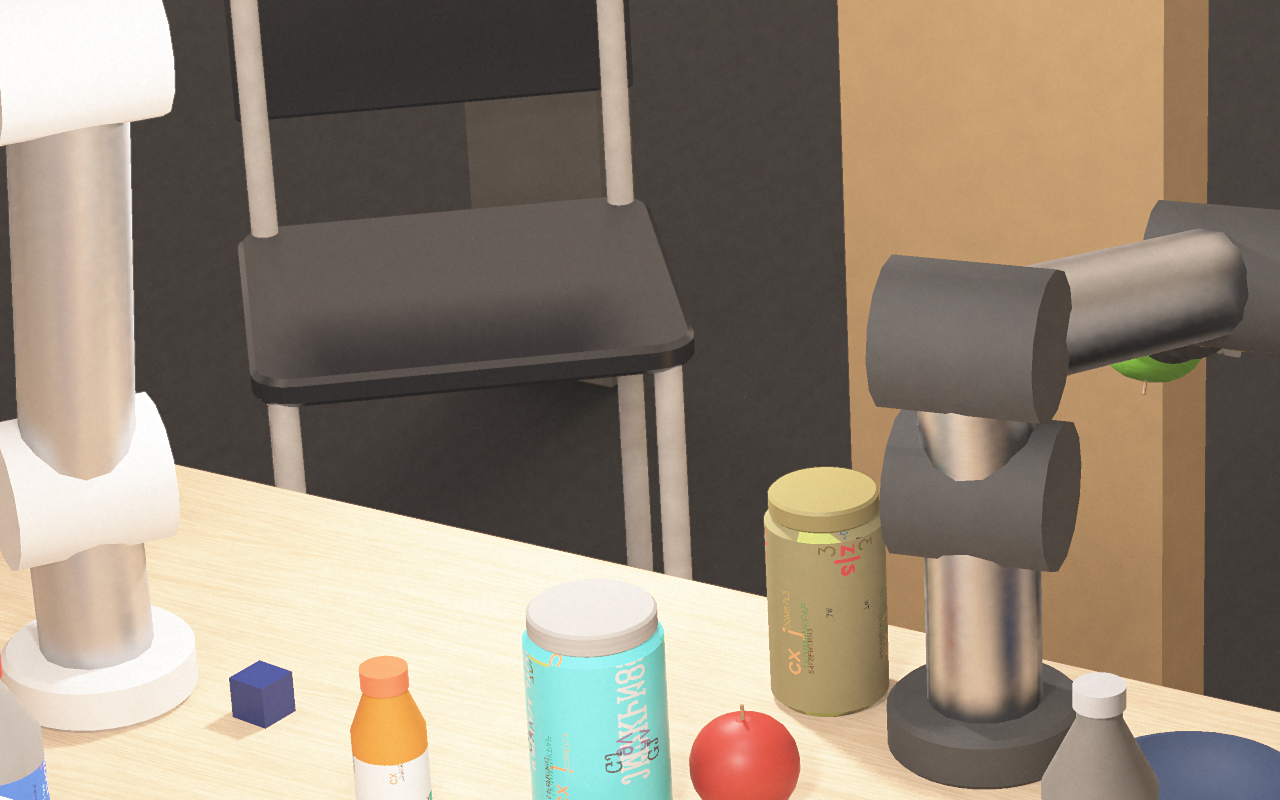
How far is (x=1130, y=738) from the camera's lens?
7.623 feet

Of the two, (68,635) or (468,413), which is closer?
(68,635)

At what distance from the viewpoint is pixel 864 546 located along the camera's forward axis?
2.679 metres

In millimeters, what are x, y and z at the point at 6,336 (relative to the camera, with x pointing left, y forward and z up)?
(818, 5381, 82)

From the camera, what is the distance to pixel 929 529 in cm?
258.0

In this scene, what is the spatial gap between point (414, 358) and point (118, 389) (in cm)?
142.7

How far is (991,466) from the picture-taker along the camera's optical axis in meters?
2.557

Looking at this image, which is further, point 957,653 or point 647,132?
point 647,132

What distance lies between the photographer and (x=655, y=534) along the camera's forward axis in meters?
4.757

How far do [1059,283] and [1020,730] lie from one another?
295 millimetres

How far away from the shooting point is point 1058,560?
2.600 m

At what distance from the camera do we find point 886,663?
273.4cm

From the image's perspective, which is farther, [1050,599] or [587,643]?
[1050,599]

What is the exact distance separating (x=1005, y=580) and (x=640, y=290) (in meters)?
1.657

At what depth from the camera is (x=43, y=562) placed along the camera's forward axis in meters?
2.723

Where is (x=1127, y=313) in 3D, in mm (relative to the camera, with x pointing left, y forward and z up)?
(-305, 2611, 54)

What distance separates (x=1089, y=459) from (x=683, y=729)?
109.0 centimetres

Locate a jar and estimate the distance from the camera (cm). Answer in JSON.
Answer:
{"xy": [596, 693], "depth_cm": 252.5}
